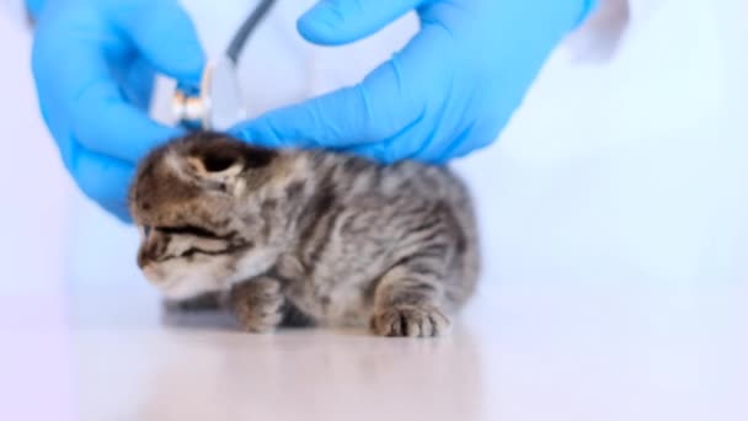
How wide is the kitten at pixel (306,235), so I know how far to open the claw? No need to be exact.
Roughly 6 cm

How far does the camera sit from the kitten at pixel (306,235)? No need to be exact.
Roughly 53 cm

